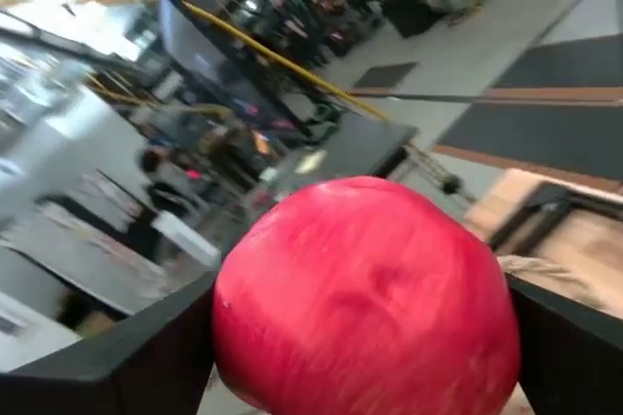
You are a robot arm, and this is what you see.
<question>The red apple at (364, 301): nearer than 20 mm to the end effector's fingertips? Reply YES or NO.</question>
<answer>NO</answer>
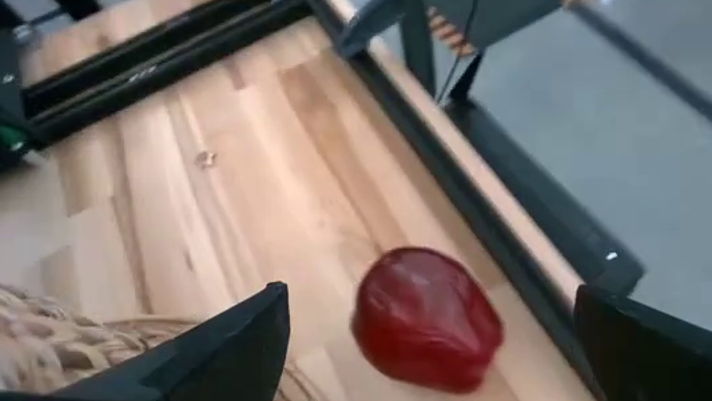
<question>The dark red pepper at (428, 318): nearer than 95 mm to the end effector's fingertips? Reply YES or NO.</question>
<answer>NO</answer>
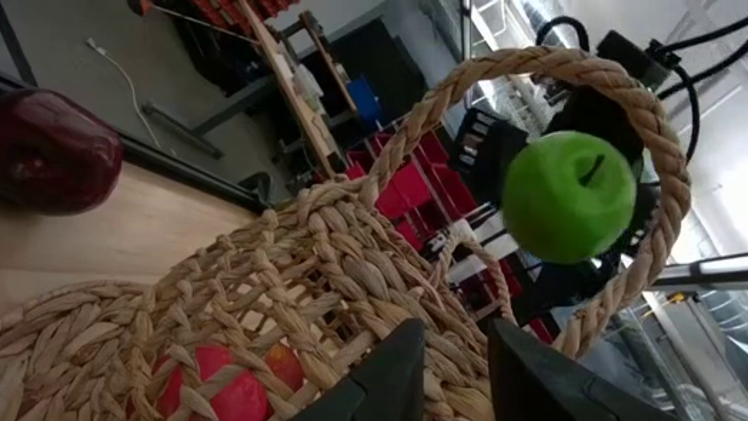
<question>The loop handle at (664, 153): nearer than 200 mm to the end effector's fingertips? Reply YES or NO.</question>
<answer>YES</answer>
